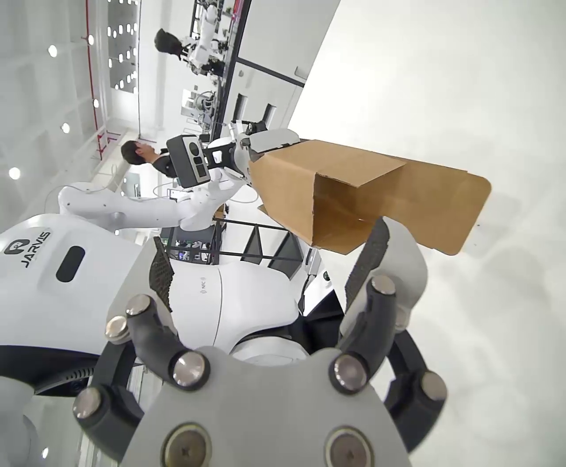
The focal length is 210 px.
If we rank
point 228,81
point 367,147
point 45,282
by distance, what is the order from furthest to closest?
1. point 228,81
2. point 367,147
3. point 45,282

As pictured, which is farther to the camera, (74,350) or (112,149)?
(112,149)

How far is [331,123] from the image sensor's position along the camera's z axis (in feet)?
1.669

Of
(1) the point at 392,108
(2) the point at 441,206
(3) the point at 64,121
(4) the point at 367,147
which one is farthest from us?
(3) the point at 64,121

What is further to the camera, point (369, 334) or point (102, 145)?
point (102, 145)

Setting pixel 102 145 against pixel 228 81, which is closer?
pixel 228 81

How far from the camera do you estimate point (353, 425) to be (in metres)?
0.046

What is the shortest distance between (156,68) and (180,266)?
6.420 m

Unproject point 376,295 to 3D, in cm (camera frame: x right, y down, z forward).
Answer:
(3.5, 2.3, 7.1)

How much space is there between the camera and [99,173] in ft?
16.673

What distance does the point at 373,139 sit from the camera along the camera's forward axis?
0.379m

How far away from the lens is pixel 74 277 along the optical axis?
318mm

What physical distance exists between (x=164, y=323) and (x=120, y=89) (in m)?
7.538

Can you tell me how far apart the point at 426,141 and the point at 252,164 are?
247mm

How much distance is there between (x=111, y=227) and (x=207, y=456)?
649 mm

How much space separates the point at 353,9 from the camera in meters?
0.475

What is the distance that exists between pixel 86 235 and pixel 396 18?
693mm

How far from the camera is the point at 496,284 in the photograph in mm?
197

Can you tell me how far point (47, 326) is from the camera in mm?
268

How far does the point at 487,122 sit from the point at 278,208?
0.261m

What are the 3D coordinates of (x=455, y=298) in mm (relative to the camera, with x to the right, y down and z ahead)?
(210, 84, 231)

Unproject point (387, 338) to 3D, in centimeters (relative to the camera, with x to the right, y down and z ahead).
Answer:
(3.4, 3.4, 6.2)

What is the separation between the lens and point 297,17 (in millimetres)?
711
